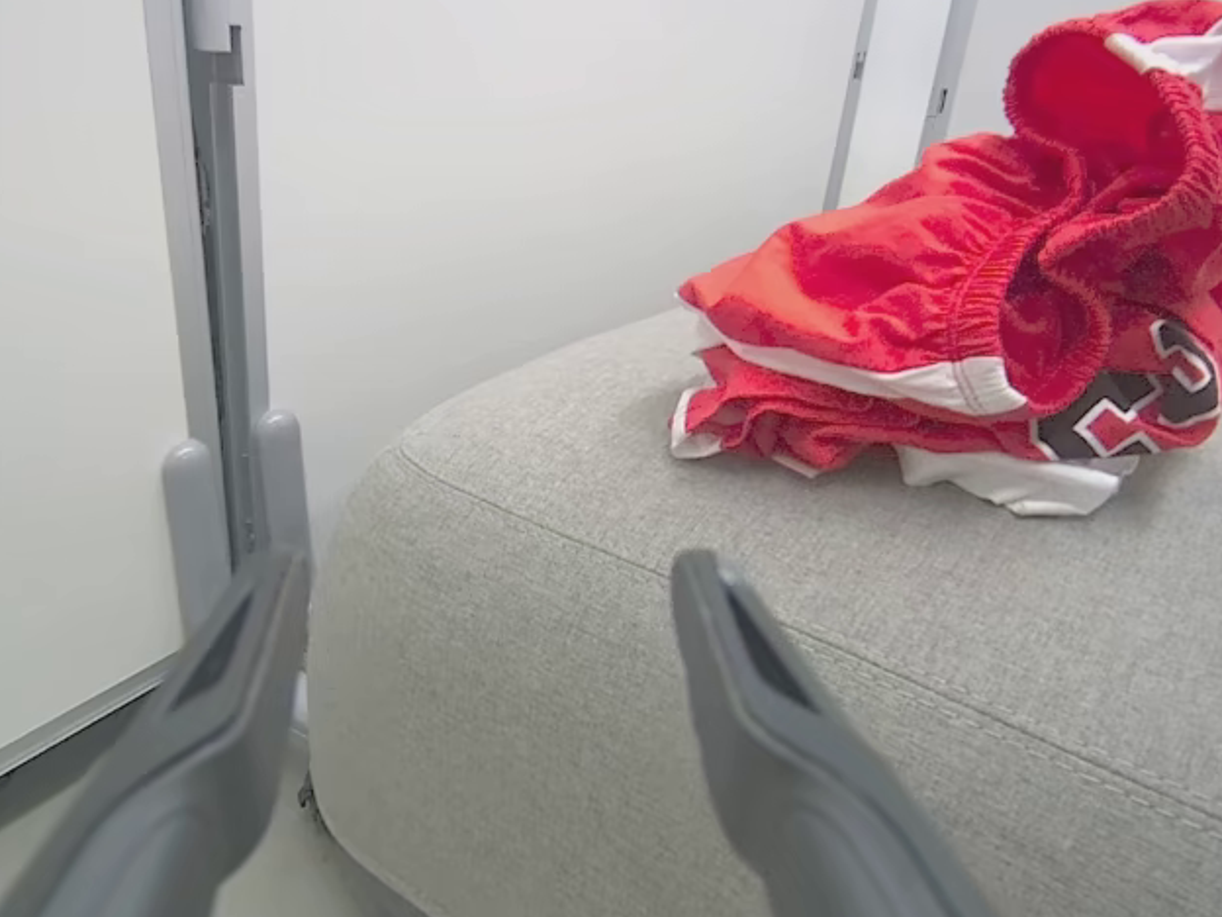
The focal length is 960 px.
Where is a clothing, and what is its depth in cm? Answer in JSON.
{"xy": [964, 253], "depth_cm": 34.1}
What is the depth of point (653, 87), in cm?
98.1
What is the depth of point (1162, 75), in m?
0.306
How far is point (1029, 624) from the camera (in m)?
0.310
